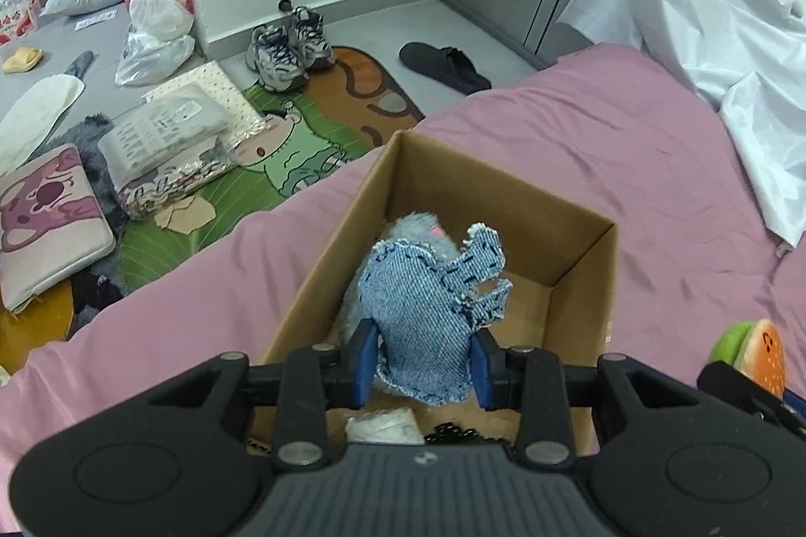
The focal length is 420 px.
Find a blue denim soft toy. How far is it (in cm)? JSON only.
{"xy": [424, 302], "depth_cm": 13.8}
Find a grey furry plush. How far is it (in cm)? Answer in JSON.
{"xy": [421, 226], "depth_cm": 24.4}
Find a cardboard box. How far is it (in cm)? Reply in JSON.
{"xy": [559, 246], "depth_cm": 28.1}
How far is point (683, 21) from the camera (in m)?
0.53
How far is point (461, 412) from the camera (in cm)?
26.0
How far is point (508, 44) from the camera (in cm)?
137.7
